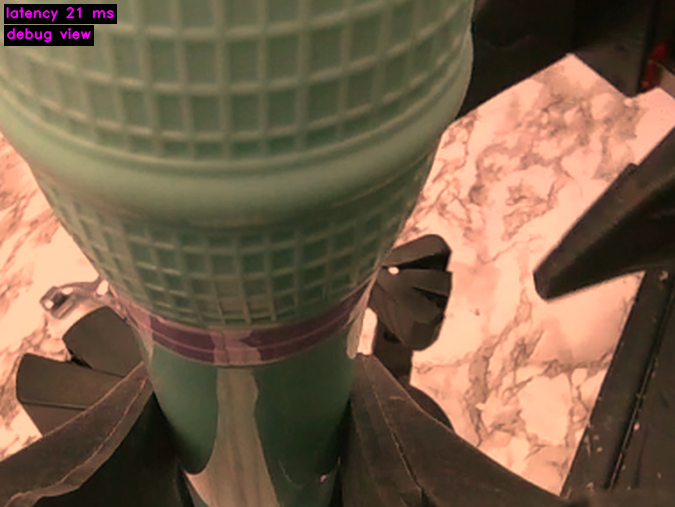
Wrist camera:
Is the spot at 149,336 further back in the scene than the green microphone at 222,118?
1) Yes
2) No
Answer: 1
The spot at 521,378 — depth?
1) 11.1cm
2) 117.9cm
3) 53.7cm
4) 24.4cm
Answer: 3
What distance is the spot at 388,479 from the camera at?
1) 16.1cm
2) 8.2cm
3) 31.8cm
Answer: 2
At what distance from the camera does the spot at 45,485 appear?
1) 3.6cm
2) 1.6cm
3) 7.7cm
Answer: 3
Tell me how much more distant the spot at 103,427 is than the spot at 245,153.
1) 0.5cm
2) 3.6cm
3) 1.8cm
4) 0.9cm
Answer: 2
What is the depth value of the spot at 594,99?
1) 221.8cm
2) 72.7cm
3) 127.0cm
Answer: 2
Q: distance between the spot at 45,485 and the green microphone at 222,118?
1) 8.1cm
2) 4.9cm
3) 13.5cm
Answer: 2
